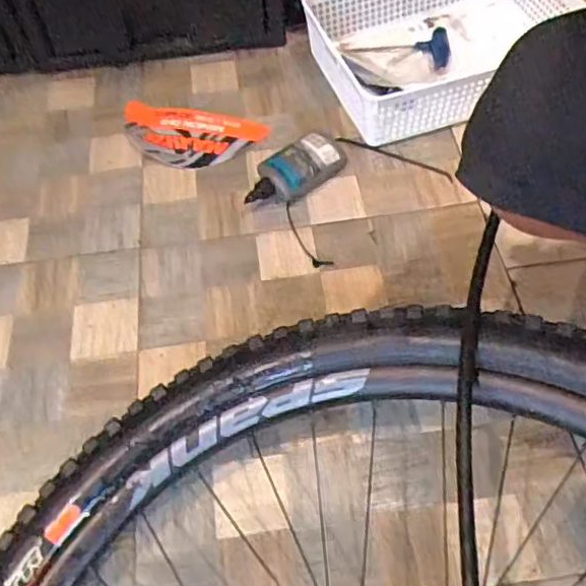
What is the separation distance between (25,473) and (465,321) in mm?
416

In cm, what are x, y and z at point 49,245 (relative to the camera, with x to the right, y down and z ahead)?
(-28.2, -5.5, 70.8)

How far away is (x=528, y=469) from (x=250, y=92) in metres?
0.632

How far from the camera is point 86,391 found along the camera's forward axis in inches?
23.91

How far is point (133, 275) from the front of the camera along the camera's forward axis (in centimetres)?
68.1

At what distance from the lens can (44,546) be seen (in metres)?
0.473

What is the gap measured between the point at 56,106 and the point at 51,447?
500 millimetres

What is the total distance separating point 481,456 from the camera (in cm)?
55.6

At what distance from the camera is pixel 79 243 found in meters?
0.712

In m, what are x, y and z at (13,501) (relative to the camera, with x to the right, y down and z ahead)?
(-0.250, 0.186, 0.549)

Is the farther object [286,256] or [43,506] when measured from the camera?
[286,256]

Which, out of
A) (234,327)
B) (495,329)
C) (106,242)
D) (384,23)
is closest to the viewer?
(495,329)

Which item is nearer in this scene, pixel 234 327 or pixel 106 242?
pixel 234 327

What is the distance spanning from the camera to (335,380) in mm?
505

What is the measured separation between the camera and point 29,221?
725 millimetres

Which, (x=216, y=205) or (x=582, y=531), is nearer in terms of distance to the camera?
(x=582, y=531)

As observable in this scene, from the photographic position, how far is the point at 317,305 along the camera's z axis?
2.122ft

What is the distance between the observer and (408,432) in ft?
1.867

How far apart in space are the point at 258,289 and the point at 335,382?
0.189 metres

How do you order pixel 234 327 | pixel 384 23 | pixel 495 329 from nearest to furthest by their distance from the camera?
pixel 495 329 < pixel 234 327 < pixel 384 23

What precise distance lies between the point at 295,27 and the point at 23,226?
50.4cm

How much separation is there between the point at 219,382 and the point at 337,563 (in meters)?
0.179

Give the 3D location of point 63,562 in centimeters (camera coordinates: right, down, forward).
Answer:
(-17.5, 20.6, 47.0)
